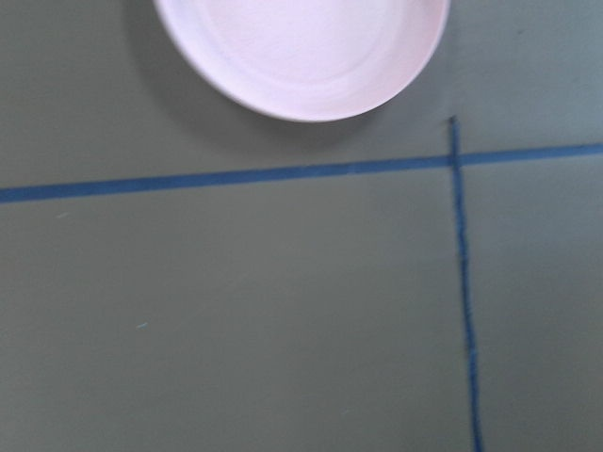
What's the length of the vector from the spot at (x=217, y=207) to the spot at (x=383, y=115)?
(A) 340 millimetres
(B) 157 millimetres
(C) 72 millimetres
B

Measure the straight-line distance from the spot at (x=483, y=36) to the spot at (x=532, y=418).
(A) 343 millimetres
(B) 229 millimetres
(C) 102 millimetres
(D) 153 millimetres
A

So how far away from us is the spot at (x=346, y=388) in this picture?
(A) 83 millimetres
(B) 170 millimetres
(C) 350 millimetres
C

